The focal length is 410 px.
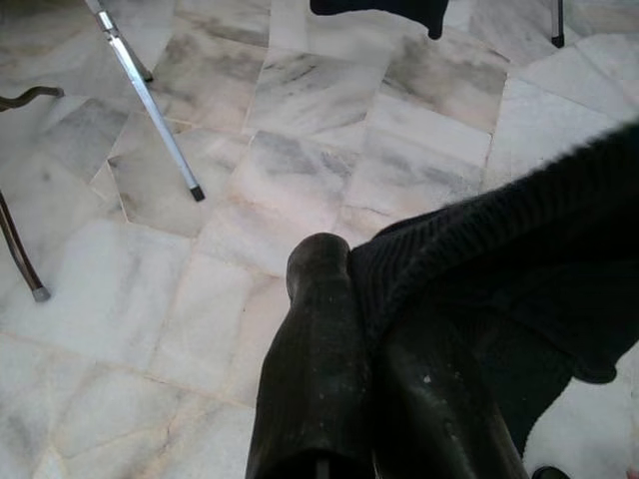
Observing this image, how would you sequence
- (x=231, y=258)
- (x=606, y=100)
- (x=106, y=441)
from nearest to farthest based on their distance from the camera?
(x=106, y=441)
(x=231, y=258)
(x=606, y=100)

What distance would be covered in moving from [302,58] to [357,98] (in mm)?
220

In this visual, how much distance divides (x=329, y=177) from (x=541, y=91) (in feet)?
2.00

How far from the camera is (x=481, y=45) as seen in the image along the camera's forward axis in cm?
113.3

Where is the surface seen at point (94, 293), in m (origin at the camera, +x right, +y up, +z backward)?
(-0.458, -0.106, -0.809)

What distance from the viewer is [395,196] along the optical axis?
35.44 inches

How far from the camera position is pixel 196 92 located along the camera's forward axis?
42.16 inches

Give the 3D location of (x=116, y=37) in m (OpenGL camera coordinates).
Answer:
(-0.383, 0.378, -0.747)

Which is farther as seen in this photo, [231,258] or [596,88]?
[596,88]

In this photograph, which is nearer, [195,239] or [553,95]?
[195,239]

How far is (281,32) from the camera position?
3.886ft

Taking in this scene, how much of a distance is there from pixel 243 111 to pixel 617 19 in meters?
1.11

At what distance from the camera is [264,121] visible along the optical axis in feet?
3.32

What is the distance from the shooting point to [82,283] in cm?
81.9

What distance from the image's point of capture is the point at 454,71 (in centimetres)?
108.3

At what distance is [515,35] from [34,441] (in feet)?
4.82

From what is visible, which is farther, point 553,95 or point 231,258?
point 553,95

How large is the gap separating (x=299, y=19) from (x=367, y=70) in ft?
1.01

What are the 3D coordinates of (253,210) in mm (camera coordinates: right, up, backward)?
(-153, 67, -890)

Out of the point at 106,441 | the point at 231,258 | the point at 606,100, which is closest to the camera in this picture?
the point at 106,441

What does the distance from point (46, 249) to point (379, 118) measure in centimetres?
81.2

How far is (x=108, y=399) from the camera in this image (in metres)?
0.71

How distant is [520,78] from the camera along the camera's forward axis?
1067 millimetres
